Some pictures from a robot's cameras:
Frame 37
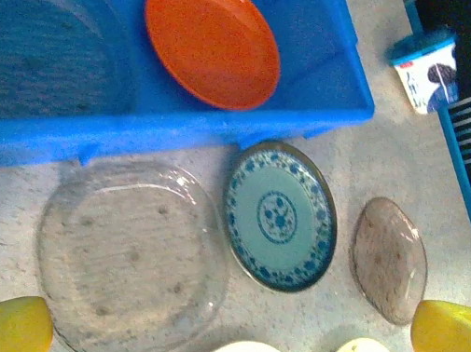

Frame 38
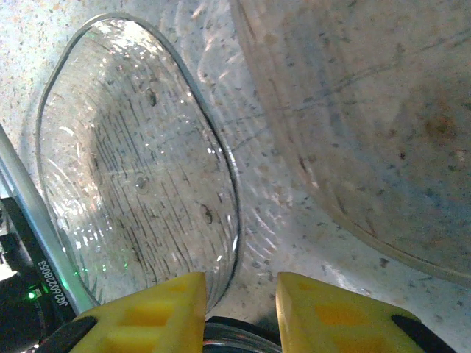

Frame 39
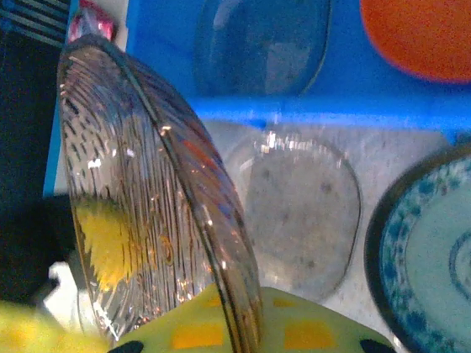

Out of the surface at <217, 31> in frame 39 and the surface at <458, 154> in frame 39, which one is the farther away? That would be the surface at <217, 31> in frame 39.
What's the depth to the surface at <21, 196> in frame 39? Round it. The surface at <21, 196> in frame 39 sits about 65 cm away.
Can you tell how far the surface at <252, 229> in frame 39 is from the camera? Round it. About 31 cm.
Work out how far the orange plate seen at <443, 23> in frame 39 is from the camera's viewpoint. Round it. Estimated at 21 cm.
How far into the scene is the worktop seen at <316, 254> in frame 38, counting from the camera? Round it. I'd estimate 11 cm.
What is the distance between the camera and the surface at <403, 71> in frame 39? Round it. 23 cm, roughly.
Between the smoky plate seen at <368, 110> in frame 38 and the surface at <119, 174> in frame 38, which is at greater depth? The surface at <119, 174> in frame 38 is more distant.
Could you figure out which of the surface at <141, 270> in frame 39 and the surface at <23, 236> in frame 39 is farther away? The surface at <23, 236> in frame 39 is the farther one.
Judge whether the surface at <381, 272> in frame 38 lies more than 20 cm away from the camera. No.
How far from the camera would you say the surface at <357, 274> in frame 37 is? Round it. Its depth is about 43 cm.
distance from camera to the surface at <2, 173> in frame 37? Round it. The camera is 24 cm from the surface at <2, 173> in frame 37.
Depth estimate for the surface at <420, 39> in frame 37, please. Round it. Somewhere near 56 cm.
